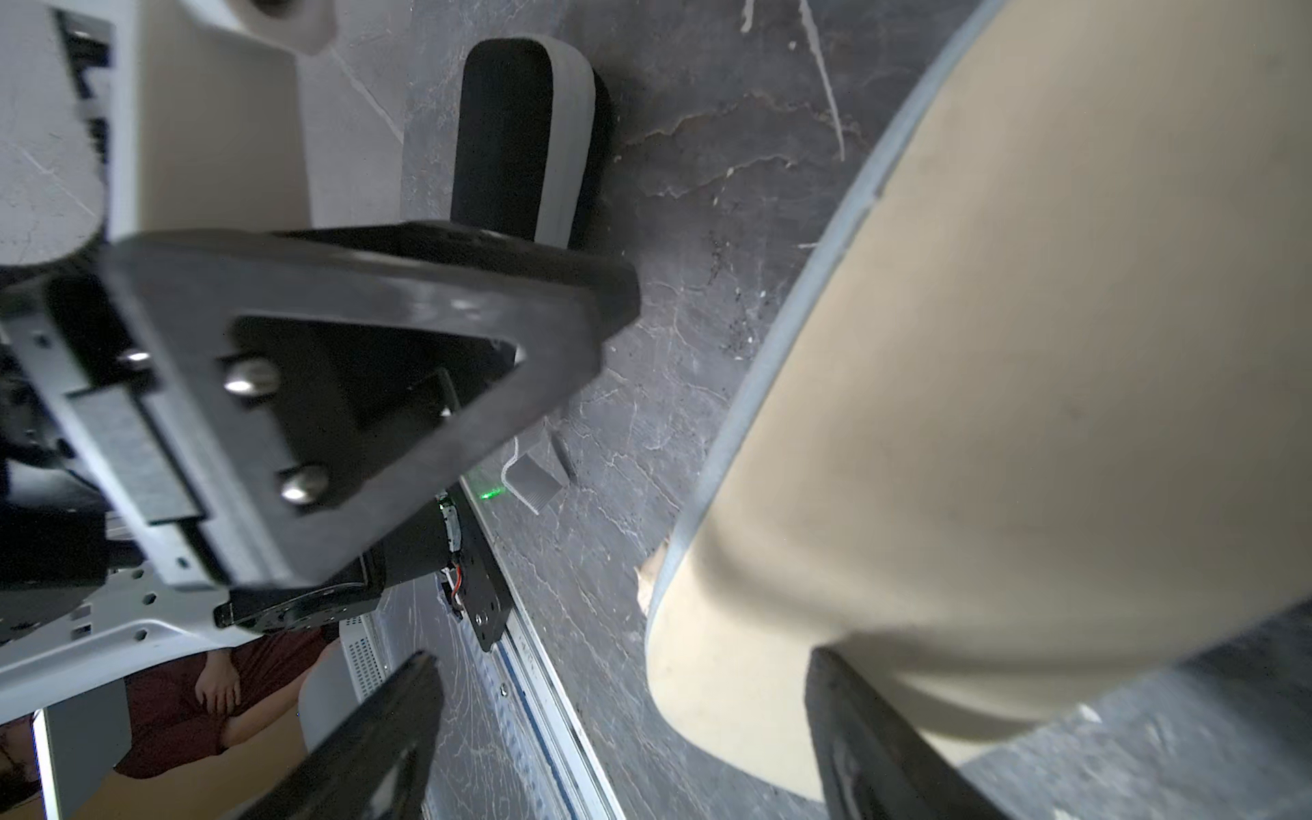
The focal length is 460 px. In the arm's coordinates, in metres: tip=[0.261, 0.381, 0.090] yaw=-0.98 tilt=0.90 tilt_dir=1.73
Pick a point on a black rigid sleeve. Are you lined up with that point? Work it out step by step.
Black rigid sleeve: at (511, 134)
Spot straight below the gripper: (688, 641)
Error right in the image ≈ -0.119 m
Error up in the image ≈ 0.144 m
Image right, in the arm's axes = (cos(yaw), sin(yaw)) = (cos(-0.98), sin(-0.98)) = (0.557, -0.830)
Image up, in the arm's axes = (-sin(yaw), cos(yaw)) = (0.830, 0.557)
Move = error right × image right + error up × image up = -0.119 × (0.557, -0.830) + 0.144 × (0.830, 0.557) = (0.053, 0.179) m
Goal = tip + move = (0.261, 0.381) + (0.053, 0.179) = (0.314, 0.560) m
Distance to move = √(0.053² + 0.179²) = 0.187 m
Lined up (within 0.02 m)? 0.187 ≥ 0.02, so no
